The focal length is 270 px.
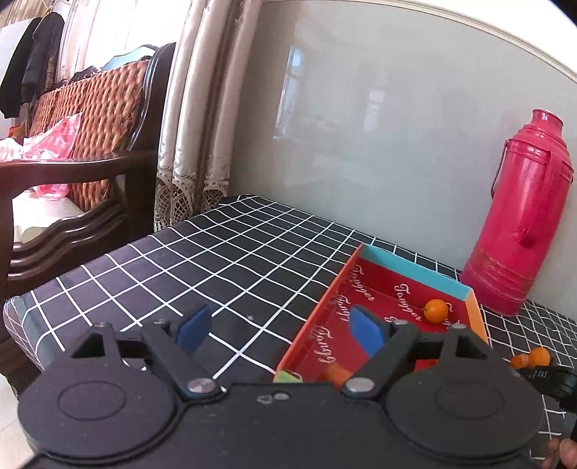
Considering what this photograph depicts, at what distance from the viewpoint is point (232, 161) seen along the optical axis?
0.653 m

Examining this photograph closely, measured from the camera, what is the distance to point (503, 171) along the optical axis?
0.328 m

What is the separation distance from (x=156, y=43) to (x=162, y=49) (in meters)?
0.136

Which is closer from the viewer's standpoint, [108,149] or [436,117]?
[436,117]

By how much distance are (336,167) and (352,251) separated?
205 millimetres

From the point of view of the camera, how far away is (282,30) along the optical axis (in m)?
0.493

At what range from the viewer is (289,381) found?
136 mm

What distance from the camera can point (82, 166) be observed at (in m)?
0.423

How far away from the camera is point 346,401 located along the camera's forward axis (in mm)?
55

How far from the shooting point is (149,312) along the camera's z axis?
22.8 cm

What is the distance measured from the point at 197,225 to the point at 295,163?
0.917 feet

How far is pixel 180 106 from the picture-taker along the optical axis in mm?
492

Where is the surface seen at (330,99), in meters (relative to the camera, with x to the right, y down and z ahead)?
(0.099, -0.307, 0.506)

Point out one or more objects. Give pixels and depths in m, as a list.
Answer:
- chair (90, 170): 0.446 m
- box (476, 314): 0.233 m

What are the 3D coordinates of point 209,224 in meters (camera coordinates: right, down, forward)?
(-0.122, -0.034, 0.430)

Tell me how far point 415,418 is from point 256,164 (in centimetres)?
63.2

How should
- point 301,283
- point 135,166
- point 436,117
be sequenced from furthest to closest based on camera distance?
1. point 135,166
2. point 436,117
3. point 301,283

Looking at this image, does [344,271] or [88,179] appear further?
[88,179]
